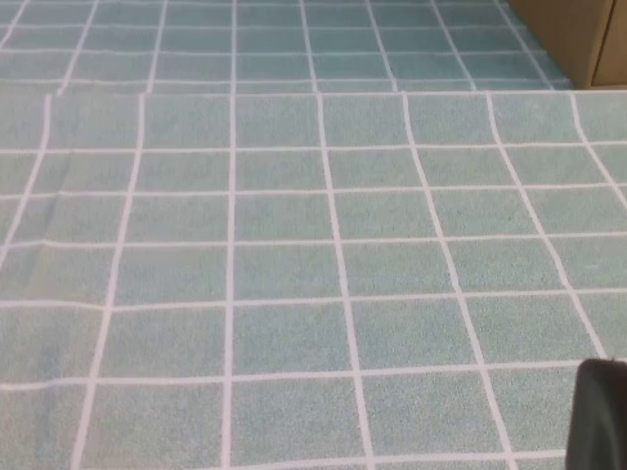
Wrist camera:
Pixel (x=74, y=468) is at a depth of 26 centimetres.
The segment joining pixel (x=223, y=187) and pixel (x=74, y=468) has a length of 17 centimetres.
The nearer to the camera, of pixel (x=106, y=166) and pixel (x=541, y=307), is pixel (x=541, y=307).
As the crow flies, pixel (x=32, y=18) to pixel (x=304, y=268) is 33 centimetres.
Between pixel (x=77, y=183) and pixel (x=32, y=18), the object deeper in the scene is pixel (x=32, y=18).
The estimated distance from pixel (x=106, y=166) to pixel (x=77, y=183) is 2 centimetres.
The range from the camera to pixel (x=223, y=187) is 39 centimetres.
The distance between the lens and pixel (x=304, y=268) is 35 centimetres.
